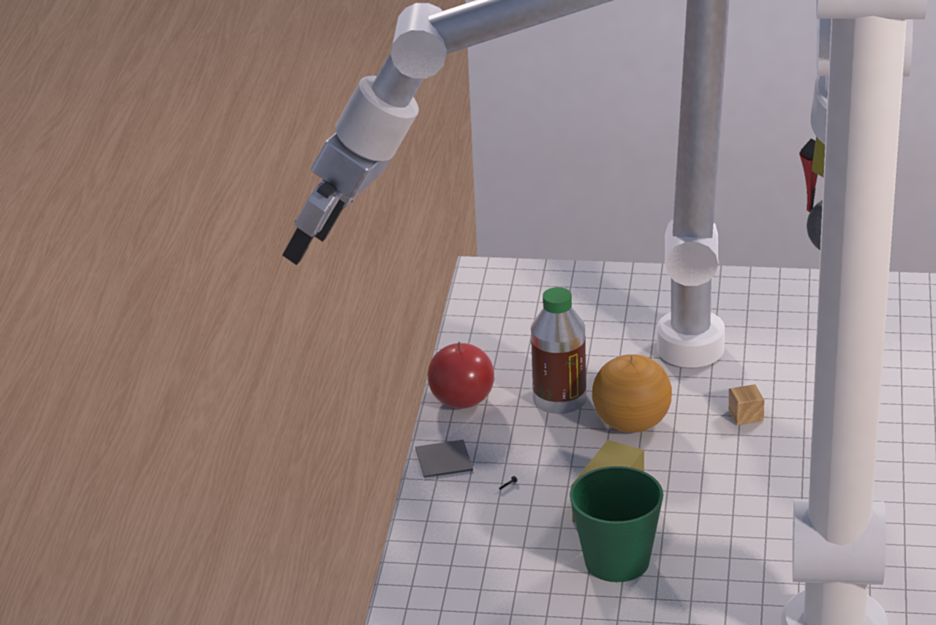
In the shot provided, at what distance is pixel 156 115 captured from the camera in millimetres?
4919

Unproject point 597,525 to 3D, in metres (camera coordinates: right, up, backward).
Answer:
(0.121, -0.199, -2.324)

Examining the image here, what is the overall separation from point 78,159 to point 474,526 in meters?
2.504

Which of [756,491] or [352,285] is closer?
[756,491]

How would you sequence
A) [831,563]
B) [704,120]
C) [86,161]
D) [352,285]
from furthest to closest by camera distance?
1. [86,161]
2. [352,285]
3. [704,120]
4. [831,563]

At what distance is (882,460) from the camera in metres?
2.513

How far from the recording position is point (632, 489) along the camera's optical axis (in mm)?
2391

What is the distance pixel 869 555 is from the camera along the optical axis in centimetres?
217.8

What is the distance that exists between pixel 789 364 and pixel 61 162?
2.425 metres

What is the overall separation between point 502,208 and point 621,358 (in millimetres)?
567

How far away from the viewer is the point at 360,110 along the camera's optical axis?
2.531 metres

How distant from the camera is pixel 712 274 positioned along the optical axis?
2.597m

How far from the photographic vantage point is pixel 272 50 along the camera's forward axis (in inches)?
202.03

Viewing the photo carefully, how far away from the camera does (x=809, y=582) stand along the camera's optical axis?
2228mm

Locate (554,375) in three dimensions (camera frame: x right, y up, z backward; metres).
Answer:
(0.090, -0.065, -2.576)

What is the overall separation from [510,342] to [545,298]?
0.584 feet

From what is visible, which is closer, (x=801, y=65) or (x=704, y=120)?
(x=704, y=120)
